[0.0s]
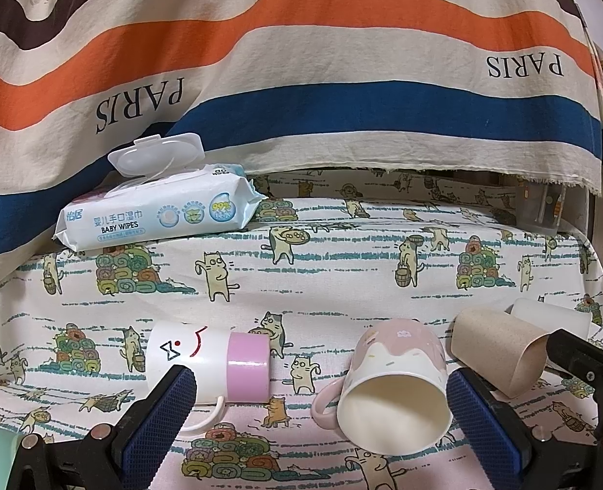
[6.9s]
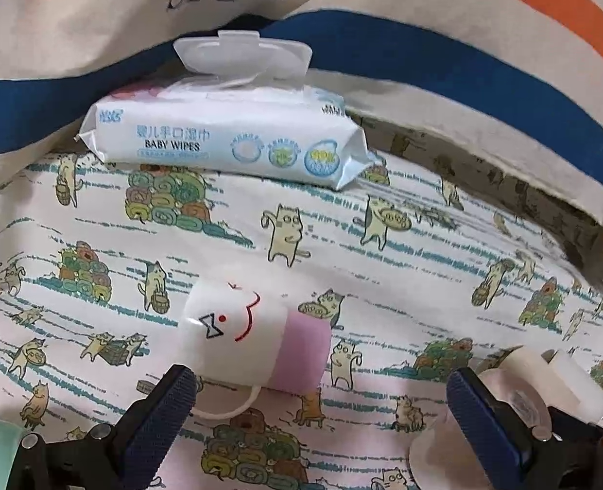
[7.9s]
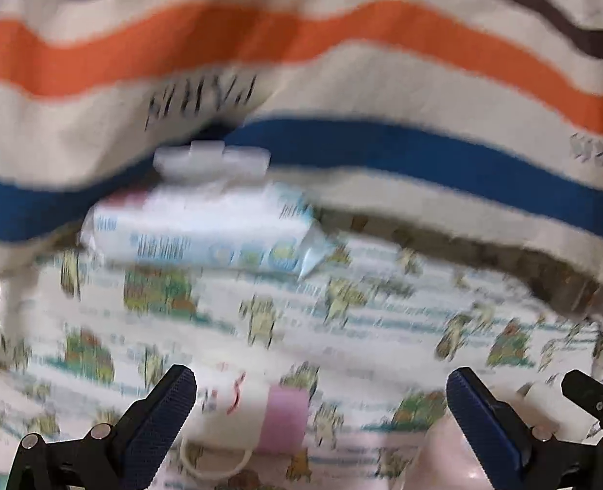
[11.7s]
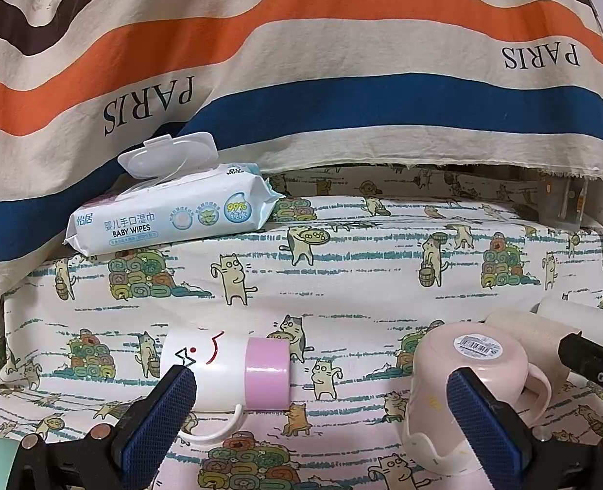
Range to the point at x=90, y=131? Somewhere near 8.5 inches.
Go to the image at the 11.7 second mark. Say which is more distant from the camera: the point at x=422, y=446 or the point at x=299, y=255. The point at x=299, y=255, I'd say.
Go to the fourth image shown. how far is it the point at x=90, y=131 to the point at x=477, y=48 It comes to 17.6 inches.
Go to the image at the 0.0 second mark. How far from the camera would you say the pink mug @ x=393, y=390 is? Roughly 7.3 inches.
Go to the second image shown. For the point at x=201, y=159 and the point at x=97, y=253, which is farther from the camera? The point at x=97, y=253 is further away.
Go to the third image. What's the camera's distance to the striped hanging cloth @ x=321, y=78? The striped hanging cloth @ x=321, y=78 sits about 9.9 inches away.
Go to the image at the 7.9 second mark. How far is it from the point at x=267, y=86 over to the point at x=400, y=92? Straight line: 5.3 inches.
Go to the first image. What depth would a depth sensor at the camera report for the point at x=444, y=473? Approximately 6.0 inches.
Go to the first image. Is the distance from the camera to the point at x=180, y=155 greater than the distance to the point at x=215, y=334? yes
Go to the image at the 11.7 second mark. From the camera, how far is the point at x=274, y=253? It's about 10.8 inches away.
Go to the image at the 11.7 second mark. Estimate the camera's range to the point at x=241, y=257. Around 10.7 inches.
